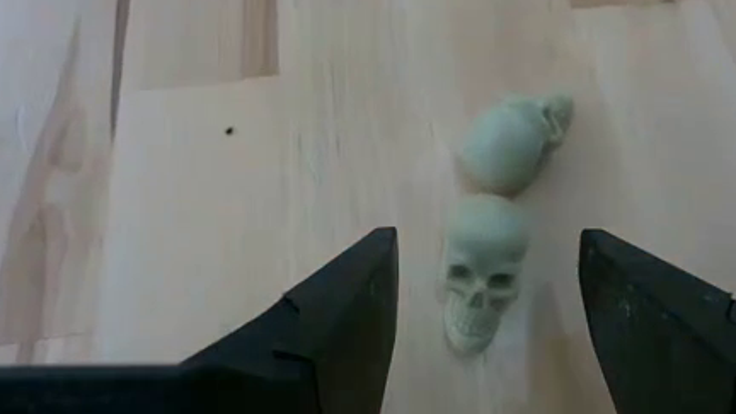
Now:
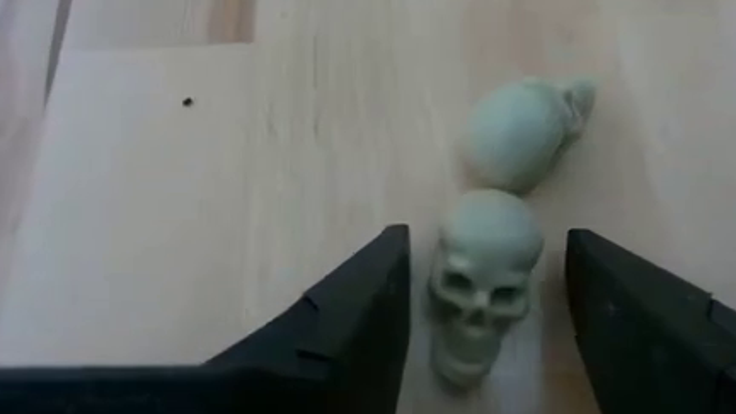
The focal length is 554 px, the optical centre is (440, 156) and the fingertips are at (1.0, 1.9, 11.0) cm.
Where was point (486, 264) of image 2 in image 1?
[482, 256]
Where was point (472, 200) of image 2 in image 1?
[470, 203]
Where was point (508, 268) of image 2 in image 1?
[501, 258]
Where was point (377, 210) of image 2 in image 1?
[392, 216]
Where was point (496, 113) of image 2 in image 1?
[487, 129]
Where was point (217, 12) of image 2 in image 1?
[247, 49]
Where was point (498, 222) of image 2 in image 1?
[491, 221]
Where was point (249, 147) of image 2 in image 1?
[283, 167]
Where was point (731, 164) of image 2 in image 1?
[694, 159]
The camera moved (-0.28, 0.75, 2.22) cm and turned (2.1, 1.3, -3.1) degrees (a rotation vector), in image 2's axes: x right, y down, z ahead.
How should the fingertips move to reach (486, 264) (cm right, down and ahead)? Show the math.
In image 1: (482, 256)
Lens distortion: small
With the camera's turn undone = (482, 256) rotated by (-2.1, -1.3, 3.1) degrees = (464, 279)
Parallax in x = 464 - 486 = -22 px
Pixels from centre = 464 - 440 = 24 px
Depth = (focal length * move right - pixels from centre * move ahead) / parallax = (554 * (-0.28) - 24 * 2.22) / (-22) = (-155.12 - 53.28) / (-22) = -208.4 / (-22) = 9.5 cm
Right of the camera = (x - centre x) * depth / focal length = (486 - 440) * 9.5 / 554 = 0.8 cm
Down from the camera = (y - centre y) * depth / focal length = (264 - 156) * 9.5 / 554 = 1.9 cm
From the fingertips = (right, down, depth) - fingertips = (0.8, 1.9, 9.5) - (1.0, 1.9, 11.0) = (-0.2, 0.0, -1.5) cm
Between the fingers? yes
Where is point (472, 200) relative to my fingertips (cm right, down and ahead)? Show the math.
In image 1: (470, 203)
Lens distortion: small
With the camera's turn undone = (470, 203) rotated by (-2.1, -1.3, 3.1) degrees = (454, 225)
Parallax in y = 225 - 200 = 25 px
Pixels from centre = 225 - 156 = 69 px
Depth = (focal length * move down - pixels from centre * move ahead) / parallax = (554 * 0.75 - 69 * 2.22) / 25 = (415.5 - 153.18) / 25 = 262.32 / 25 = 10.5 cm
Right of the camera = (x - centre x) * depth / focal length = (472 - 440) * 10.5 / 554 = 0.6 cm
Down from the camera = (y - centre y) * depth / focal length = (200 - 156) * 10.5 / 554 = 0.8 cm
From the fingertips = (right, down, depth) - fingertips = (0.6, 0.8, 10.5) - (1.0, 1.9, 11.0) = (-0.4, -1.1, -0.5) cm
Between the fingers? maybe
